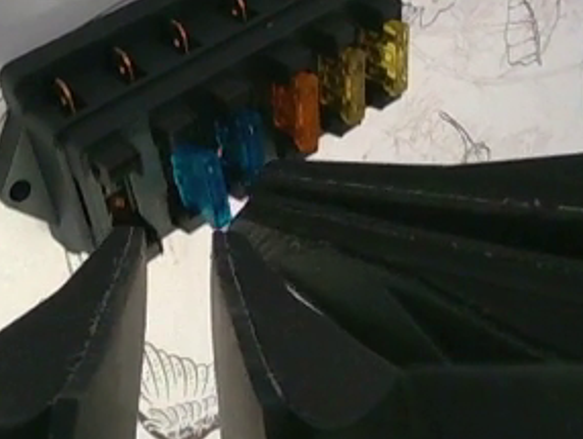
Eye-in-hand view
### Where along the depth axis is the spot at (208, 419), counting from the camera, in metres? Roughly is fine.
I'd estimate 0.29m.

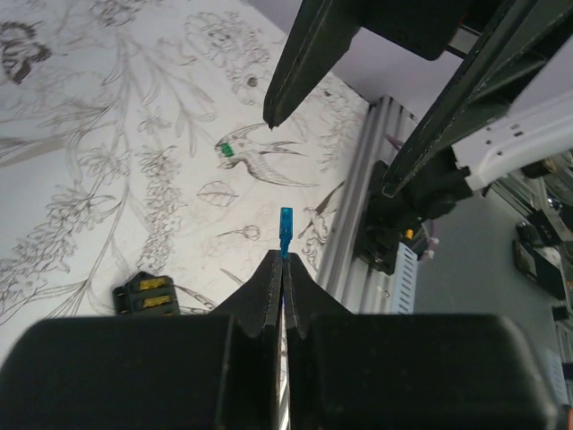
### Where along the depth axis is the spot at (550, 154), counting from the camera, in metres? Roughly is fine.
I'd estimate 0.38m.

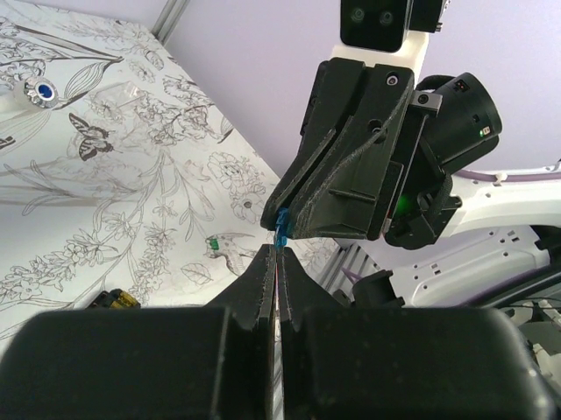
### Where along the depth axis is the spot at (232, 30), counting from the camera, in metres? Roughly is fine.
I'd estimate 0.77m.

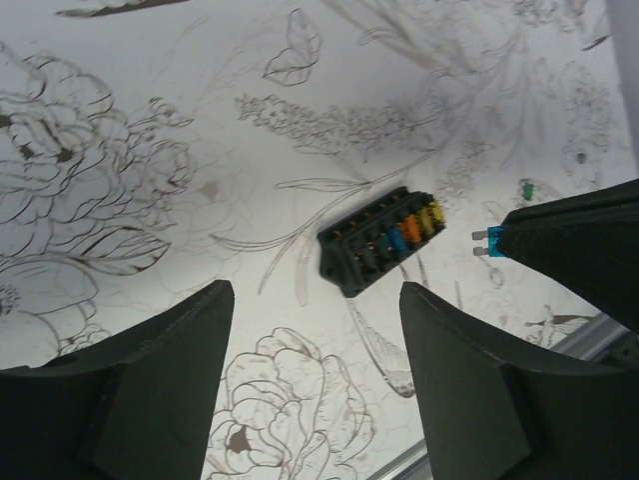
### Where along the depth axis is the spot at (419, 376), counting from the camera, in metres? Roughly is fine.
I'd estimate 0.12m.

